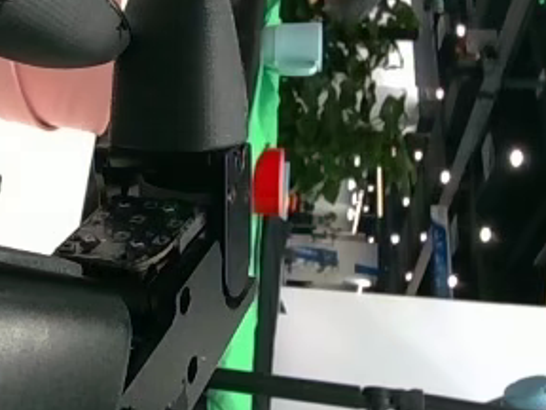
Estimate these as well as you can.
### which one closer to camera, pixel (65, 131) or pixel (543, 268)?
Pixel (65, 131).

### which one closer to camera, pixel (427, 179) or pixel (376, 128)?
Pixel (376, 128).

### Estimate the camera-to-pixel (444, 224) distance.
5.13 m.

